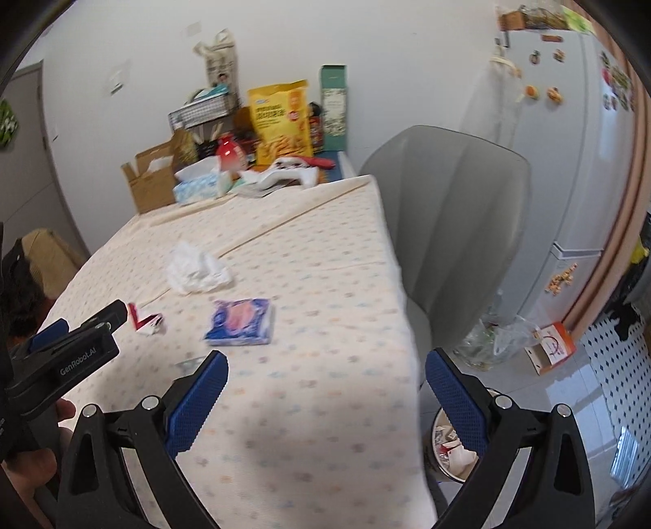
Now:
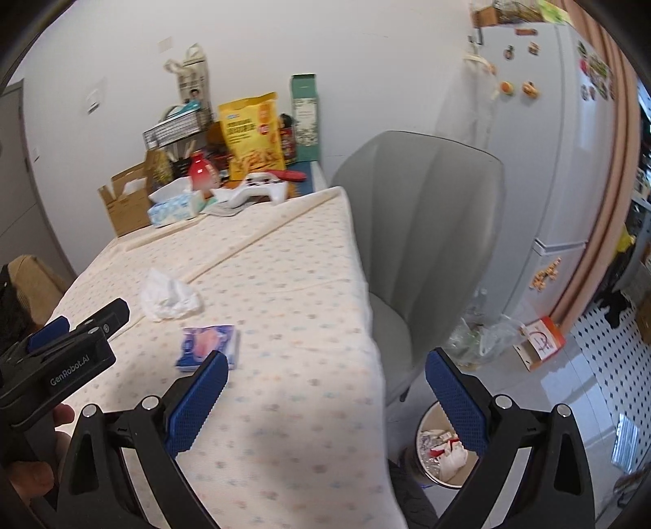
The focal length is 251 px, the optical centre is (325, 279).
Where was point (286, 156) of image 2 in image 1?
[314, 144]
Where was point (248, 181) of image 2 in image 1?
[278, 165]
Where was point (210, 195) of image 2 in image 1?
[238, 177]
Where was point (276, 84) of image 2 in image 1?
[306, 73]
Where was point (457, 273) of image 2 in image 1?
[483, 267]
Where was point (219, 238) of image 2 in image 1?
[249, 216]
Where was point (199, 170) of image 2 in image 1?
[227, 152]
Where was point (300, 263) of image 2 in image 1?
[335, 245]
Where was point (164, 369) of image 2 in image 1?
[190, 343]
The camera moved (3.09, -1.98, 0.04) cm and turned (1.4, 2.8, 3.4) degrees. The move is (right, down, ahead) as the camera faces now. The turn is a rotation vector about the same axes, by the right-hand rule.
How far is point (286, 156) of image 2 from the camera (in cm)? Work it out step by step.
In image 1: (314, 144)
Lens distortion: too large to triangulate
Estimated depth: about 81.0 cm
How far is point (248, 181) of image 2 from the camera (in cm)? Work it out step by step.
In image 1: (278, 165)
Lens distortion: too large to triangulate
Estimated depth: about 58.9 cm
